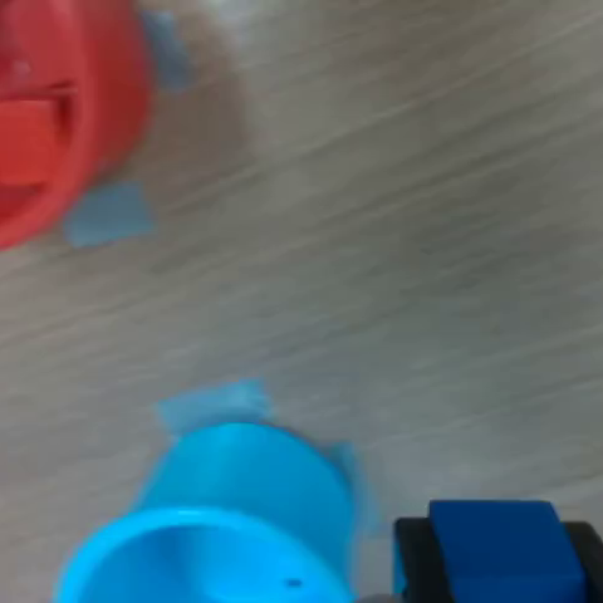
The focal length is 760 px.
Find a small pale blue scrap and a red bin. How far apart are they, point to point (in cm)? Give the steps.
Small pale blue scrap: pixel (111, 212), depth: about 27.8 cm
Red bin: pixel (44, 81), depth: about 25.2 cm
Difference in the image plane: about 4.2 cm
Depth difference = 27.8 - 25.2 = 2.6 cm
Straight-line distance = sqrt(difference in the image plane^2 + depth difference^2) = sqrt(4.2^2 + 2.6^2) = 4.9 cm
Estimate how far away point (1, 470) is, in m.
0.317
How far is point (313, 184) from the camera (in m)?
0.268
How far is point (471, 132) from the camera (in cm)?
25.8
